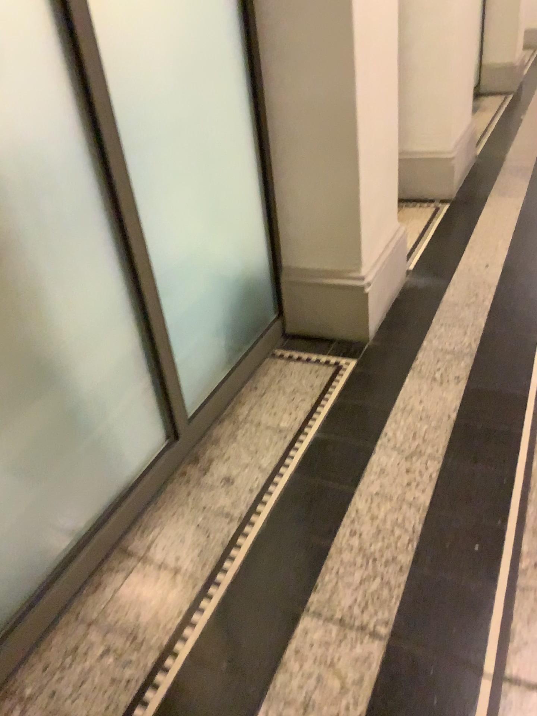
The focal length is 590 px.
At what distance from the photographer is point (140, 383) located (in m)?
1.67

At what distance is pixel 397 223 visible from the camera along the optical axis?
310 cm

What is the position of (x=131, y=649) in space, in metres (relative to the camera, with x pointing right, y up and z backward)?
(-0.32, -0.69, -1.37)

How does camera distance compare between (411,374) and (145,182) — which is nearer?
(145,182)

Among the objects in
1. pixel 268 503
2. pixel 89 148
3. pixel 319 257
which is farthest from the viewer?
pixel 319 257

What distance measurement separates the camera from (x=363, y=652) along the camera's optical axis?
51.1 inches

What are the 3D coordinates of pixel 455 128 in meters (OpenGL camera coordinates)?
(1.19, 1.40, -3.72)

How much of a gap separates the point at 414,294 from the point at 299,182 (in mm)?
881

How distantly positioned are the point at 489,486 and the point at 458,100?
9.49 feet

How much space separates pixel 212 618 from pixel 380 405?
3.08 ft

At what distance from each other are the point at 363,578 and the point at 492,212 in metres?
2.74

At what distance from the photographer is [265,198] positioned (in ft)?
7.36

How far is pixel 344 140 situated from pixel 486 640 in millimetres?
1572

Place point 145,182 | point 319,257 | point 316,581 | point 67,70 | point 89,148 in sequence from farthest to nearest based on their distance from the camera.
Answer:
point 319,257
point 145,182
point 316,581
point 89,148
point 67,70

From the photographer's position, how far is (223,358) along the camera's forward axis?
2.14m

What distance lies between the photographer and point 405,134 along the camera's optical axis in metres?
3.60

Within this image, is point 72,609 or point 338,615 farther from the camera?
point 72,609

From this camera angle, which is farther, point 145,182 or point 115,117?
point 145,182

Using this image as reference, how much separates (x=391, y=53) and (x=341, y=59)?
1.24ft

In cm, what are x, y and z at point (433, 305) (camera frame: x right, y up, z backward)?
(74, 20, -263)

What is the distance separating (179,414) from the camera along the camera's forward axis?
1847 millimetres

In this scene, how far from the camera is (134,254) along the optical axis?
1.55 m

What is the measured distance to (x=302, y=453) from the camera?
188cm
